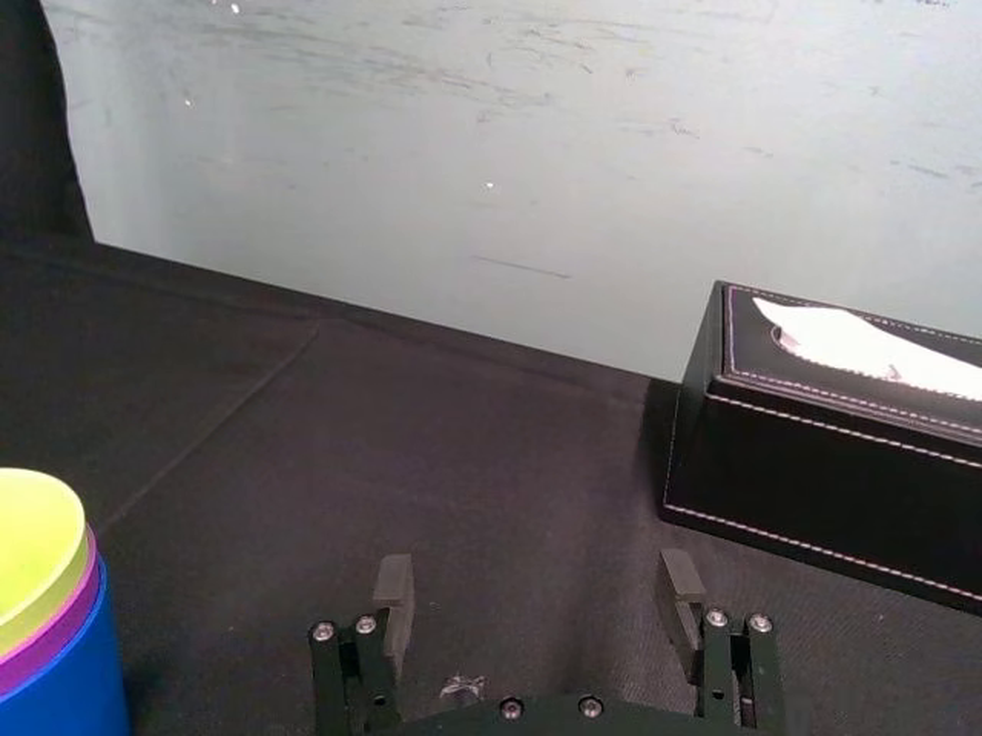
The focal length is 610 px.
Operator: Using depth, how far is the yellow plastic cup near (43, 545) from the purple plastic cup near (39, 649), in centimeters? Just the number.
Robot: 3.9
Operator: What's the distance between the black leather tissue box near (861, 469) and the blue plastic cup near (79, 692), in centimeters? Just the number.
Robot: 31.1
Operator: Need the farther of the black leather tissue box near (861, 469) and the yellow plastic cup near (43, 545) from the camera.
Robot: black leather tissue box
